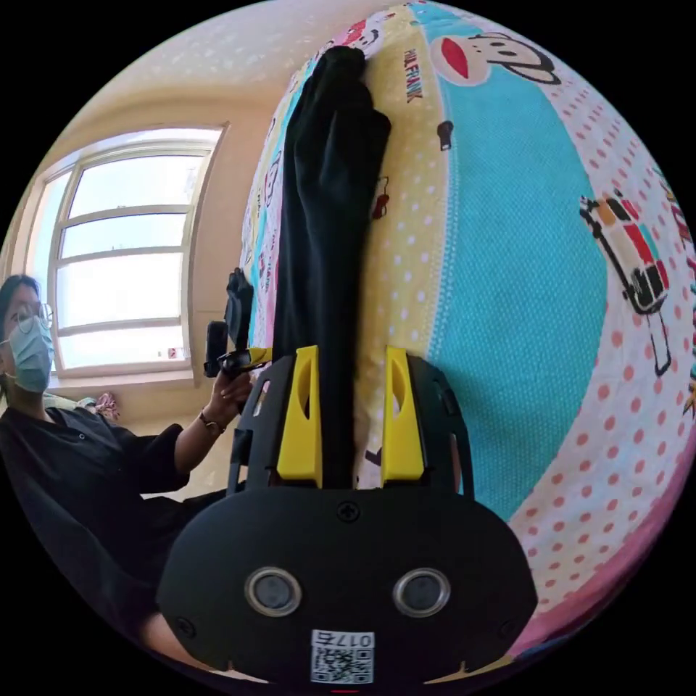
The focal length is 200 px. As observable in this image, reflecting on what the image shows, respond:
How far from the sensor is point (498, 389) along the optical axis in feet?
0.25

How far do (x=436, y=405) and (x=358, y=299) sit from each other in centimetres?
10.1

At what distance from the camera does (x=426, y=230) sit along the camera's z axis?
0.10 meters

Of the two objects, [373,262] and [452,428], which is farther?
[373,262]

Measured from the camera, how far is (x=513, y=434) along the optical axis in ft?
0.23

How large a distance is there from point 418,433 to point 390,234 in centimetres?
12.0

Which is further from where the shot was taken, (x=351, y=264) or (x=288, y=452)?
(x=351, y=264)

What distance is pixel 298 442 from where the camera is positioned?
6.9 centimetres

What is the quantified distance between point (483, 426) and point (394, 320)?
0.08 metres

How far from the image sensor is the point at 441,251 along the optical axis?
9.4 centimetres

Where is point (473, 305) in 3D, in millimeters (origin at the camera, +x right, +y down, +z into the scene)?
(60, -24, 85)

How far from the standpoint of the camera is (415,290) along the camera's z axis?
0.11 m

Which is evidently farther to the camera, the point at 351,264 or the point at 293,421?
the point at 351,264

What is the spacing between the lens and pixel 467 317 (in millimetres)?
88

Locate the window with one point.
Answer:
[116, 260]

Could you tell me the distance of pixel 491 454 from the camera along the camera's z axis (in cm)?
7.8

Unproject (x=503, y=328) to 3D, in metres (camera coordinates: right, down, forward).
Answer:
(0.069, -0.012, 0.074)

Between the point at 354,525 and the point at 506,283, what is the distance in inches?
4.17
